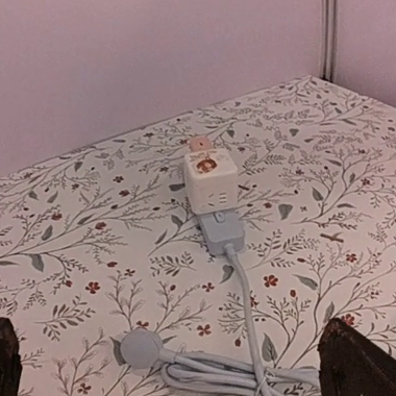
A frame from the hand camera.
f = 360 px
Operator: What tool-frame translation puts the tip on the plug seen at x=140, y=347, in centimeters?
Robot: left 2.5 centimetres, down 17.8 centimetres and forward 12.6 centimetres
